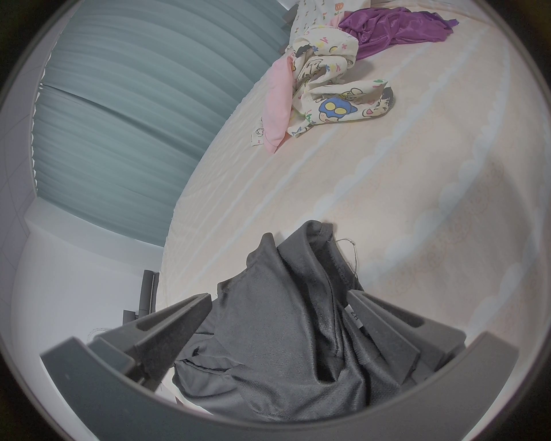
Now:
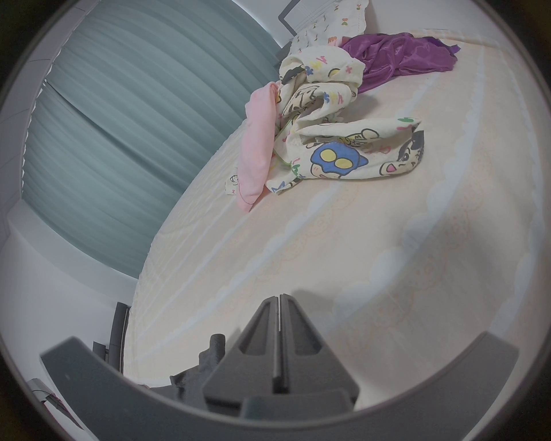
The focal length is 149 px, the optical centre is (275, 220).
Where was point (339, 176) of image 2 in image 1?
[337, 119]
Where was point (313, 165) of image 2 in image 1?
[320, 113]
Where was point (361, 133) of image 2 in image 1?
[350, 91]
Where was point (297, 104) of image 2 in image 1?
[308, 72]
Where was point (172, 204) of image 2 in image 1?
[190, 171]
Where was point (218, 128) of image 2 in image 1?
[229, 92]
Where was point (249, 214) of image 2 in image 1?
[274, 154]
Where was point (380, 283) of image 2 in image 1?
[361, 174]
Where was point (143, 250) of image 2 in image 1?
[165, 218]
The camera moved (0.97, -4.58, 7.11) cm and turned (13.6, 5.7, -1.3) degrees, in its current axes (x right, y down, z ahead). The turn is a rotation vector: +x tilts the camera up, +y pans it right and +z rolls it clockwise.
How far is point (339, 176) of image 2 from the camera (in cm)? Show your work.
Same point in image 1: (337, 119)
Lens distortion: too large to triangulate
Depth by eye ≈ 11.4 cm
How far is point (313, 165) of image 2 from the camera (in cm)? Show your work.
Same point in image 1: (320, 113)
Lens distortion: too large to triangulate
Depth by eye ≈ 12.6 cm
